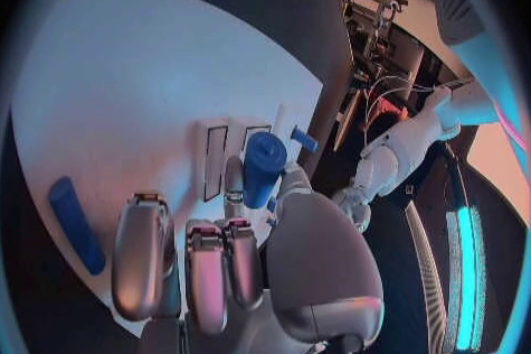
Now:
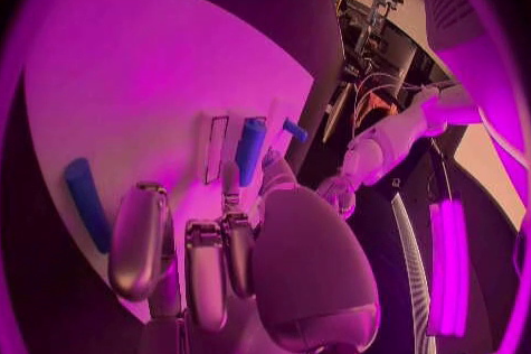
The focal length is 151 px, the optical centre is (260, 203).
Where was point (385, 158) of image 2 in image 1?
[399, 165]
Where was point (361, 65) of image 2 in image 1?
[371, 69]
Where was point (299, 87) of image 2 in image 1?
[307, 94]
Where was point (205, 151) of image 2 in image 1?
[203, 165]
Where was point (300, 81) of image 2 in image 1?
[308, 87]
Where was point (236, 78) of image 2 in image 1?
[236, 85]
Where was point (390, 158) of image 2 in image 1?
[404, 165]
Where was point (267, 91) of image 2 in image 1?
[273, 98]
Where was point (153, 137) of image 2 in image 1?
[144, 151]
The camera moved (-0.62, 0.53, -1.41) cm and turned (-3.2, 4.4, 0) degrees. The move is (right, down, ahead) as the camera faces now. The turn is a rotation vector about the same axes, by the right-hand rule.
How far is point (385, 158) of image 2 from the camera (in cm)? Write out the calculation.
In image 1: (399, 165)
Lens distortion: too large to triangulate
Depth ≈ 30.3 cm
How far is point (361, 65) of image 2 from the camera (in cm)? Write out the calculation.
In image 1: (371, 69)
Lens distortion: too large to triangulate
Depth ≈ 39.7 cm
